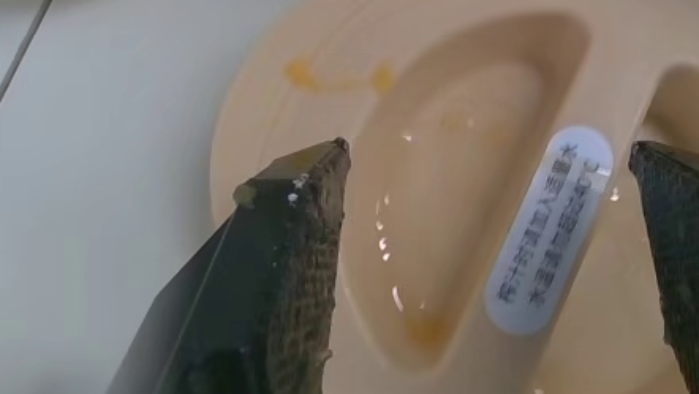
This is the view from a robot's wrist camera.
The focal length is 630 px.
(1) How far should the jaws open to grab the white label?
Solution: 1.3 cm.
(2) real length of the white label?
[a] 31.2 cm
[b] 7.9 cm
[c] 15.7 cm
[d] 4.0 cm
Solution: [d] 4.0 cm
